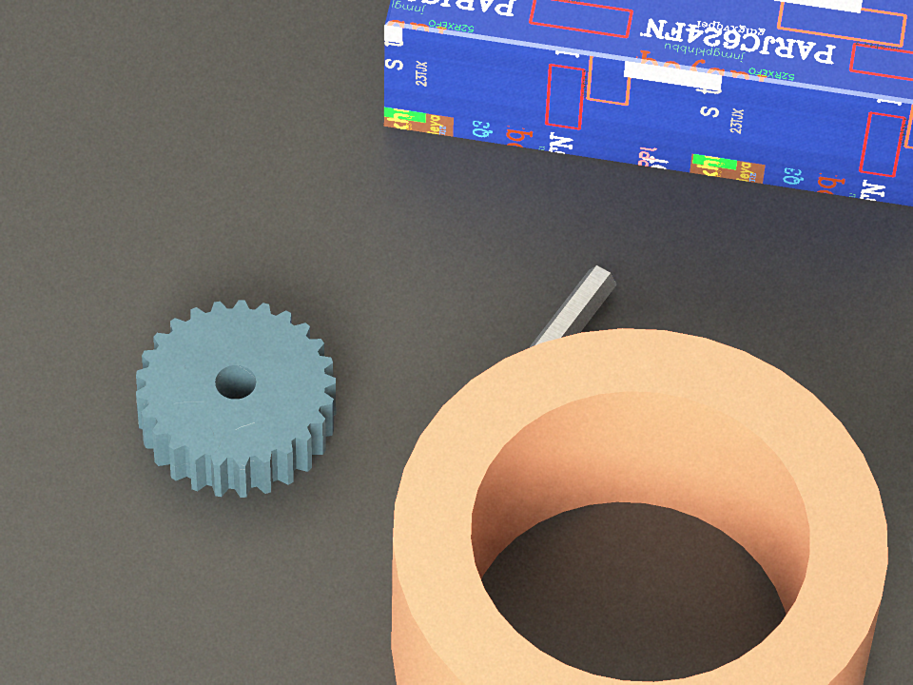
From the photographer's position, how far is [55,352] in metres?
0.96

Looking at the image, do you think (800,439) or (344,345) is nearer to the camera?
(800,439)

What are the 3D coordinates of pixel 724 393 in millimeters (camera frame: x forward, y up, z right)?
(903, -12, 61)

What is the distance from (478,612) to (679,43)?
172 mm

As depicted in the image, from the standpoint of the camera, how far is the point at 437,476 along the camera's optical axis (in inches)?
34.99

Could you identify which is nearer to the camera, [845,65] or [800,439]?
[800,439]

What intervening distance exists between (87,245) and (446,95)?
0.10 meters

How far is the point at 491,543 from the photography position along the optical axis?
36.35 inches

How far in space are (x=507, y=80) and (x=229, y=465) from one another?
0.12m

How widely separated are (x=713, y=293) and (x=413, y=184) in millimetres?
81

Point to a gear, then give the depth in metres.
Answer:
(222,424), 0.936 metres

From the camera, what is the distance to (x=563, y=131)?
3.255 feet

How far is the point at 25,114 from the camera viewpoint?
1.00 m

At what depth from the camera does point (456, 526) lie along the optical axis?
881mm

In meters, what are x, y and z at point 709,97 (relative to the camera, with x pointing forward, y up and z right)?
(0.970, 0.060, 0.062)

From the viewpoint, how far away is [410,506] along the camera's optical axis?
0.88 meters

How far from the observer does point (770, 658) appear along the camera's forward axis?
864 millimetres
